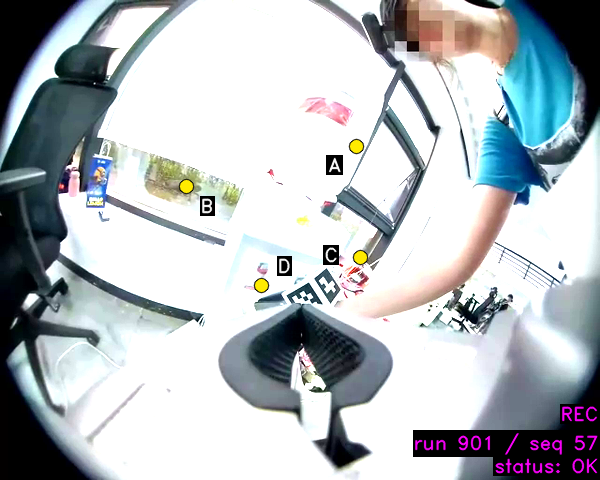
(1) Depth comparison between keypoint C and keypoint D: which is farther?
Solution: keypoint C
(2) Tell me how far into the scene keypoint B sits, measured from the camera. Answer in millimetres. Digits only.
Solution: 700
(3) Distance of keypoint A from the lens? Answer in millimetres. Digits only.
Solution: 331
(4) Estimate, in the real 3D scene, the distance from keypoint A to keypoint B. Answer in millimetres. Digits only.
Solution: 928
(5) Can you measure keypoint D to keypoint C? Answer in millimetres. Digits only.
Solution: 1485
